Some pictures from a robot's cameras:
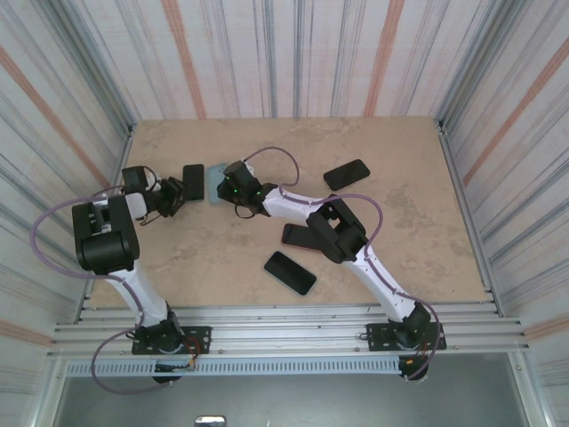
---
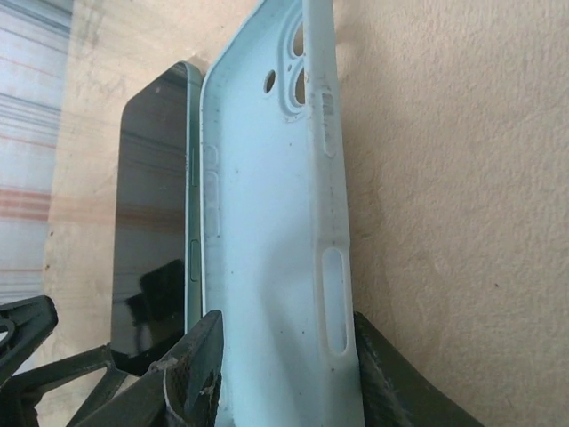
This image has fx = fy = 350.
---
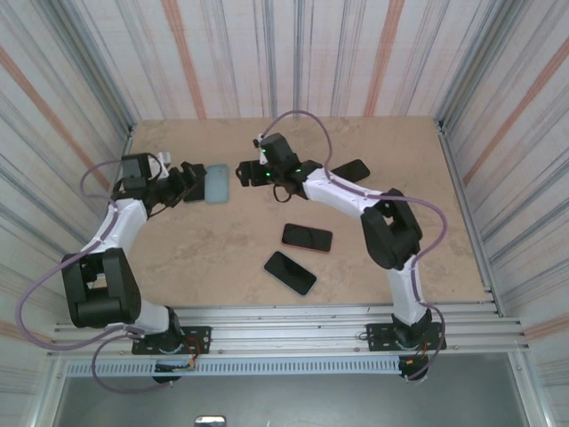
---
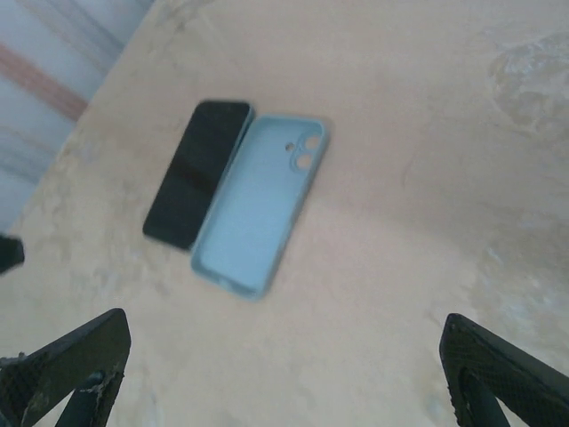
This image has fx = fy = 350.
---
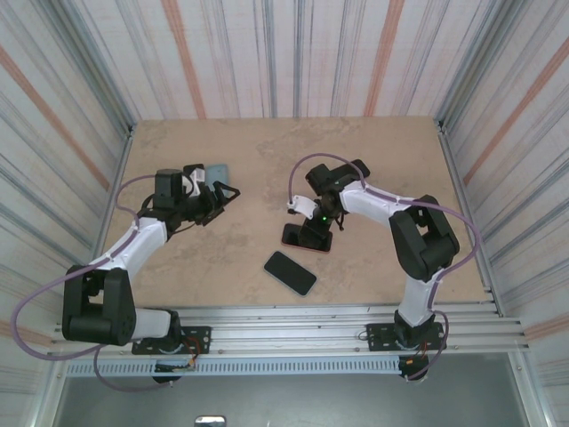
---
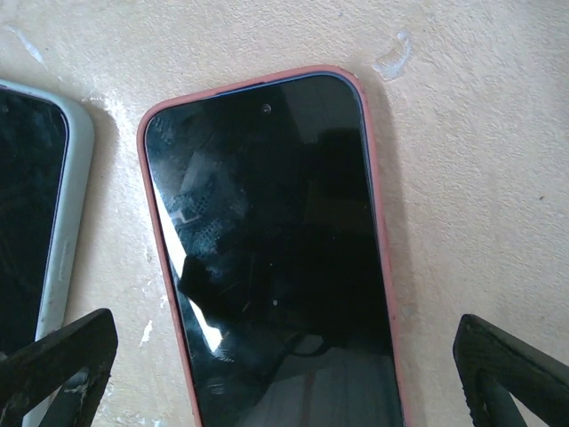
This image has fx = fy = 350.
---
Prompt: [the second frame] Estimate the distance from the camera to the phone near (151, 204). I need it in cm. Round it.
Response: 17 cm

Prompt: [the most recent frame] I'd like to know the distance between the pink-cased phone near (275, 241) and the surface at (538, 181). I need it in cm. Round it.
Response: 8 cm

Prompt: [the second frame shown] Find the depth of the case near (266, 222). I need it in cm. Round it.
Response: 11 cm

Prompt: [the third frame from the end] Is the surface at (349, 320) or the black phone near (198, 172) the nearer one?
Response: the surface at (349, 320)

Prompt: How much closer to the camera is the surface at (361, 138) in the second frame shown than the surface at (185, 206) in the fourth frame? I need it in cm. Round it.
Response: 21 cm

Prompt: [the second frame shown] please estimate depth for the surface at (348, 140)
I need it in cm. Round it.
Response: 11 cm

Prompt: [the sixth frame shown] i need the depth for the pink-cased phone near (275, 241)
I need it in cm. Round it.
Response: 12 cm

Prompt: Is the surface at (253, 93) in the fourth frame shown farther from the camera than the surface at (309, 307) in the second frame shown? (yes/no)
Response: yes

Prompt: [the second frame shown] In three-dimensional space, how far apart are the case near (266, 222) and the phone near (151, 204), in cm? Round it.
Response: 8 cm

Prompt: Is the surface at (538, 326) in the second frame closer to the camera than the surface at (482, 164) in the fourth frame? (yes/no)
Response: yes

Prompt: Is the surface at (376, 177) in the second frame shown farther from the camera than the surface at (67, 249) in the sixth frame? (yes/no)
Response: no

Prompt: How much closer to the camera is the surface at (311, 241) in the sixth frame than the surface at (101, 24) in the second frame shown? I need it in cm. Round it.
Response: 19 cm

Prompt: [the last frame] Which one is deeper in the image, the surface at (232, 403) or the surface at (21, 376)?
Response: the surface at (232, 403)

